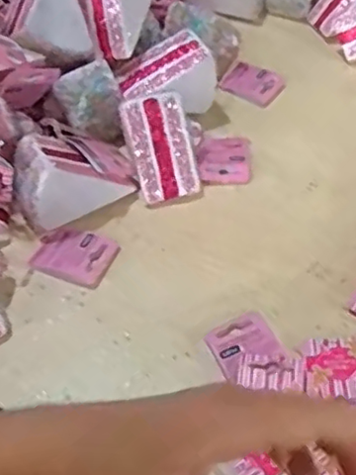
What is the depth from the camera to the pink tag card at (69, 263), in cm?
48.1
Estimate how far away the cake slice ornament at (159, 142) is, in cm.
51.7
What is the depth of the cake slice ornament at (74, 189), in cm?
47.9
